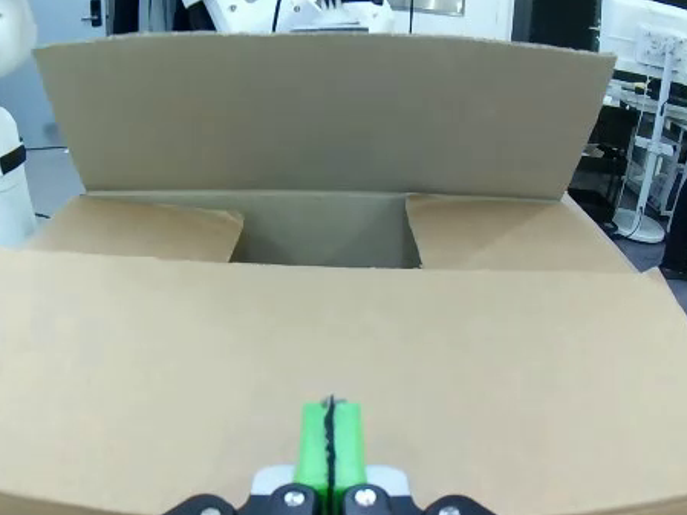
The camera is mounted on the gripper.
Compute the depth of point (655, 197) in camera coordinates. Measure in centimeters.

around 296.5 centimeters

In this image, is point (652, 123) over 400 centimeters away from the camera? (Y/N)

N

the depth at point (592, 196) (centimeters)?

around 275.3 centimeters

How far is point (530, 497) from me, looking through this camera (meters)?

around 0.151 meters

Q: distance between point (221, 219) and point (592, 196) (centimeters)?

around 281.7 centimeters

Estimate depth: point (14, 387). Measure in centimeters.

around 17.6 centimeters

